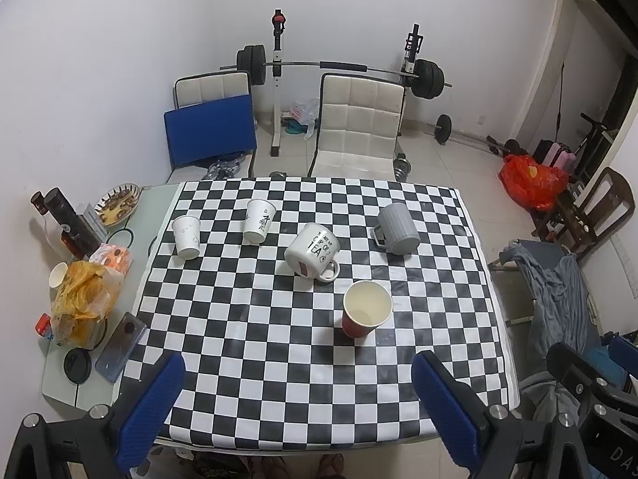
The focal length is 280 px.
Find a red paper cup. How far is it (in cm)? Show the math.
Position in the image: (365, 315)
Edge pixels: (349, 287), (377, 327)
Span in pixels = √((377 − 349)² + (327 − 287)²) = 49 px
Actual span ≈ 8.3 cm
Distance from the camera = focal length × actual span / span in pixels = 280 × 8.3 / 49 = 47.4 cm
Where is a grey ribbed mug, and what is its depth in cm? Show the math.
Position in the image: (397, 229)
Edge pixels: (383, 207), (405, 255)
Span in pixels = √((405 − 383)² + (255 − 207)²) = 53 px
Actual span ≈ 12.3 cm
Distance from the camera = focal length × actual span / span in pixels = 280 × 12.3 / 53 = 65.0 cm
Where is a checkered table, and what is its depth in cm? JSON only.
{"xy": [249, 372], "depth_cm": 49.7}
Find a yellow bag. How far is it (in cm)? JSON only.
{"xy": [83, 297], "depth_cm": 40.4}
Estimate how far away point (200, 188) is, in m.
0.762
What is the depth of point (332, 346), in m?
0.526
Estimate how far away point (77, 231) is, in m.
0.509
